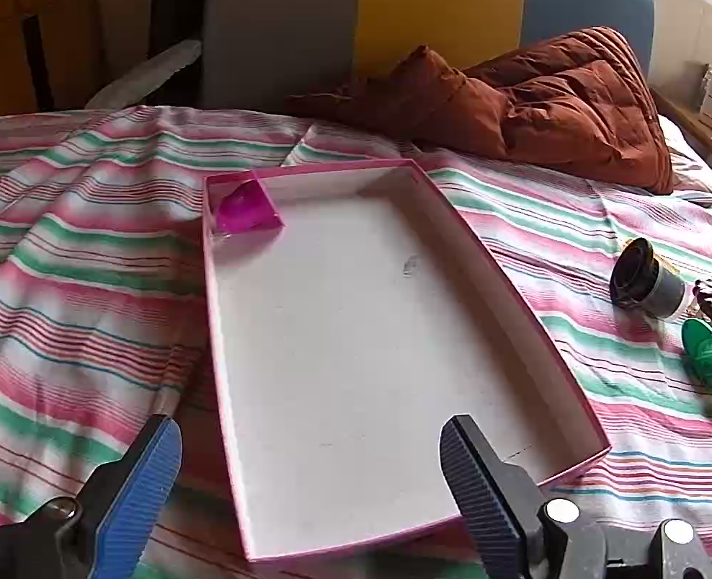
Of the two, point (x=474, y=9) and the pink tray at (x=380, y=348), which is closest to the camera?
pink tray at (x=380, y=348)

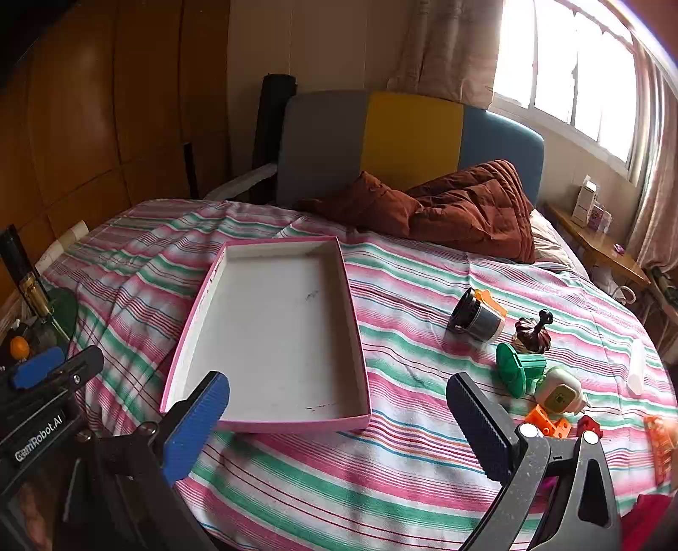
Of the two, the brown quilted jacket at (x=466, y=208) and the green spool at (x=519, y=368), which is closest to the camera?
green spool

